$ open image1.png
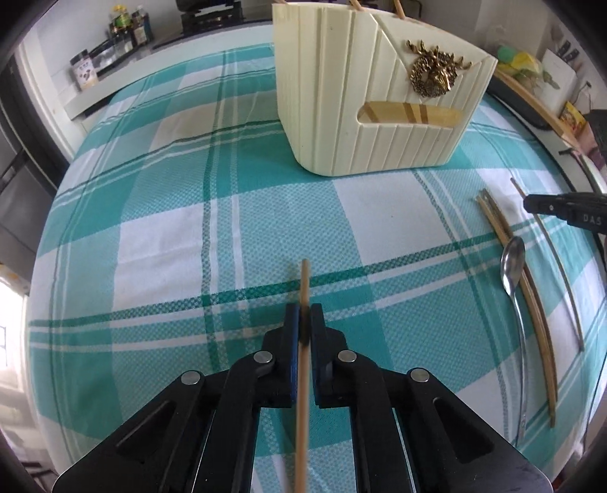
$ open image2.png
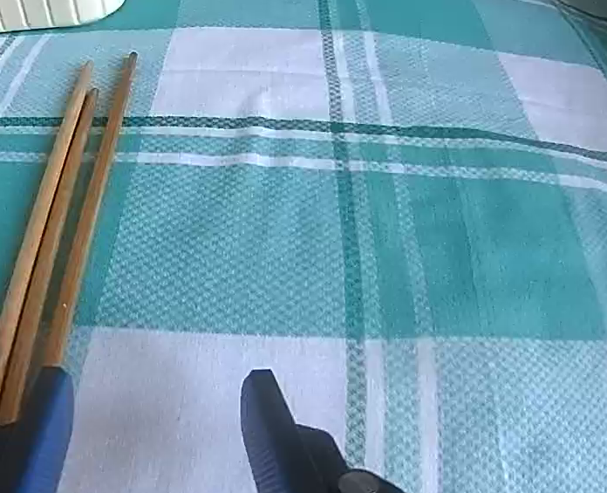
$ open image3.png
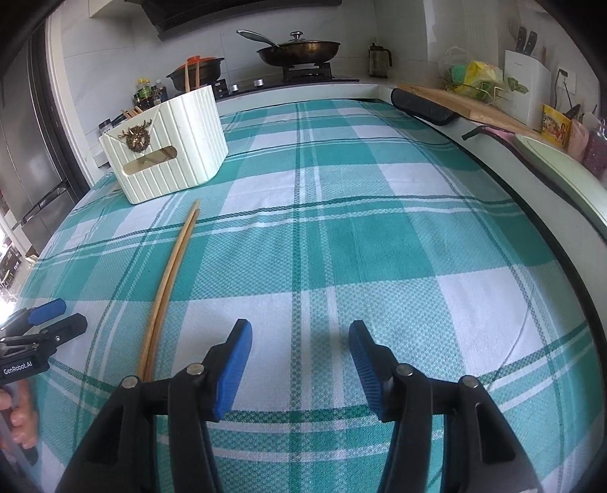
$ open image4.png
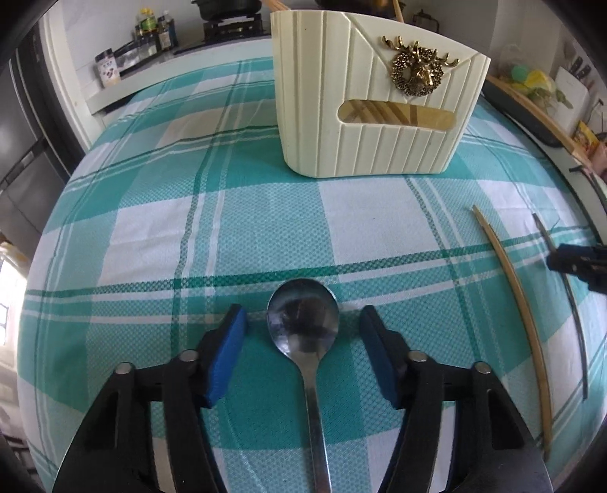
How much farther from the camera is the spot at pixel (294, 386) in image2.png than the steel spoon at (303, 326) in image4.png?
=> 48 mm
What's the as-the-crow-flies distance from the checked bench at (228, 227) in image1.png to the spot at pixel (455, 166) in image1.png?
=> 224 mm
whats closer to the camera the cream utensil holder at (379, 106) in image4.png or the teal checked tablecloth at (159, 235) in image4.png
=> The cream utensil holder
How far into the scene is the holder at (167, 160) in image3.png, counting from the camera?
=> 243 mm
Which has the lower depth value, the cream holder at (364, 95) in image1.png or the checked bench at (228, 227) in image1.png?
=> The cream holder
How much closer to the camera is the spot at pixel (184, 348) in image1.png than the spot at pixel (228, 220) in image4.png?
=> 39 mm
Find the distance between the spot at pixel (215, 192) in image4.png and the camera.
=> 170 mm
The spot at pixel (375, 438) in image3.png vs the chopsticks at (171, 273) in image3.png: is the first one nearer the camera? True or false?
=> True
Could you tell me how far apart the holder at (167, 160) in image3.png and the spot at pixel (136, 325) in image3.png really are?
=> 210 mm
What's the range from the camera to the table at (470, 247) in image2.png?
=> 188 mm
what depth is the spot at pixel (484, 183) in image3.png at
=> 217 mm
